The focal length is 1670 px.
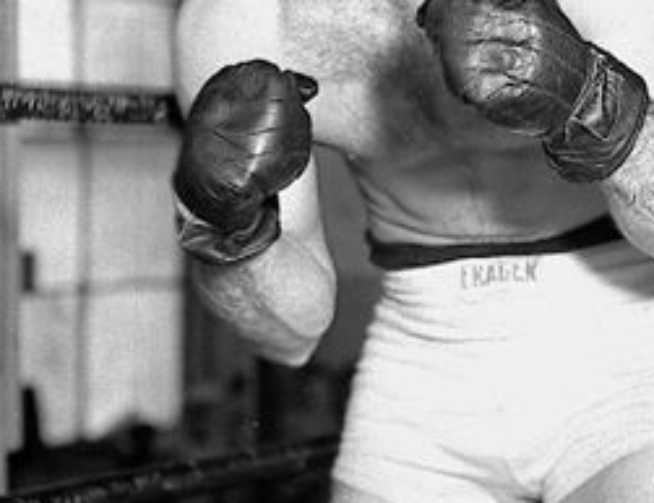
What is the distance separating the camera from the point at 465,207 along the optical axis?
1482mm

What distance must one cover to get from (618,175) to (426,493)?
0.38 meters

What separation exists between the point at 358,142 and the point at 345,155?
51 mm

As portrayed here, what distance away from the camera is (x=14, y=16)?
7.05 feet

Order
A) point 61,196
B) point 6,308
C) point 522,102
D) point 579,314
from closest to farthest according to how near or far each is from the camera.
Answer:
1. point 522,102
2. point 579,314
3. point 6,308
4. point 61,196

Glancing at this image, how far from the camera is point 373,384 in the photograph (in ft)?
5.03

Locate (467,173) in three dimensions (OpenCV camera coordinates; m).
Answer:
(0.12, -0.07, 1.47)

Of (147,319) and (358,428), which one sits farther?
(147,319)

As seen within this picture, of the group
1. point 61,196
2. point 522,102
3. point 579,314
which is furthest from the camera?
point 61,196

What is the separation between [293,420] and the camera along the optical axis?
3.74 meters

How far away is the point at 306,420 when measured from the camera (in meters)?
3.76

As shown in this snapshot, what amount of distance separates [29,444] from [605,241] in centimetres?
275

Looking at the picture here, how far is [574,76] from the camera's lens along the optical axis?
1148 millimetres

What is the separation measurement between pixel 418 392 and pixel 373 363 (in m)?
0.08

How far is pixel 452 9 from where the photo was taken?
1140 mm

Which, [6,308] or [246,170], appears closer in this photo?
[246,170]

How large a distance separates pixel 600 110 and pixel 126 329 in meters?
3.37

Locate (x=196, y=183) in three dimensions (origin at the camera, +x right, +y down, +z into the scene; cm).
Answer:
(-10, -5, 126)

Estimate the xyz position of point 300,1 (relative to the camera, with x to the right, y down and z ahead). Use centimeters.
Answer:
(-2, -22, 145)

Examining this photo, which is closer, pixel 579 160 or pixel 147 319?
pixel 579 160

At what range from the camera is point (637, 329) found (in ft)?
4.63

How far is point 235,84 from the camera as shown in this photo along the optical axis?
126 cm

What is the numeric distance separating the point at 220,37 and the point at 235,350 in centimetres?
291
